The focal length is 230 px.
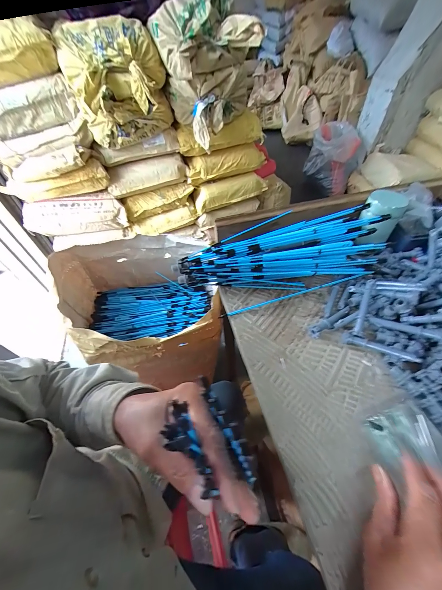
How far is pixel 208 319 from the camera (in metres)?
0.509

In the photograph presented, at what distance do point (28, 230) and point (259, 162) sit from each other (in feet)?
3.991

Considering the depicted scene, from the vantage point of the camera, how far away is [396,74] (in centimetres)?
154.1

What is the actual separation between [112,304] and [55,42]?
0.894 metres

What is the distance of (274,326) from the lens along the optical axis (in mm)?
383

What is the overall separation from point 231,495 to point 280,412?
0.561ft

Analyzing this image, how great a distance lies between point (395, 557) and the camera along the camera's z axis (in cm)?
17.4

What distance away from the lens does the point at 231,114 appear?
109.4cm

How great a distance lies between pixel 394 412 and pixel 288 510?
2.010 ft

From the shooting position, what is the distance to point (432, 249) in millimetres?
390

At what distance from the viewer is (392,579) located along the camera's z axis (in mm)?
170

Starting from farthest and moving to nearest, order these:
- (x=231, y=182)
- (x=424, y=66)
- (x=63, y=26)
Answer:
(x=424, y=66), (x=231, y=182), (x=63, y=26)

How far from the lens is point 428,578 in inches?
6.31

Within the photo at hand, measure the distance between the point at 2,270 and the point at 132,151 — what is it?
1275 millimetres

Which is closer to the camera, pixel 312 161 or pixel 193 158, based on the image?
pixel 193 158

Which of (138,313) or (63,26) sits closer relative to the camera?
(138,313)

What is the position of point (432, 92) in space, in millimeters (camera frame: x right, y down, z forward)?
(1406, -1344, 1546)

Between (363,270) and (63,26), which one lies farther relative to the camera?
(63,26)

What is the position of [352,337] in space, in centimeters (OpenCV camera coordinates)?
(19.8, 6.4, 34.9)

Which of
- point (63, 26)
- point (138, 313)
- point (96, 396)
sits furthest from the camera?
point (63, 26)

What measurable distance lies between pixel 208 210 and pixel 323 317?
3.564 feet

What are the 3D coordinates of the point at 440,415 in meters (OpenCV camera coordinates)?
(0.265, 0.146, 0.280)

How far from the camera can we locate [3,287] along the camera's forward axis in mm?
1620
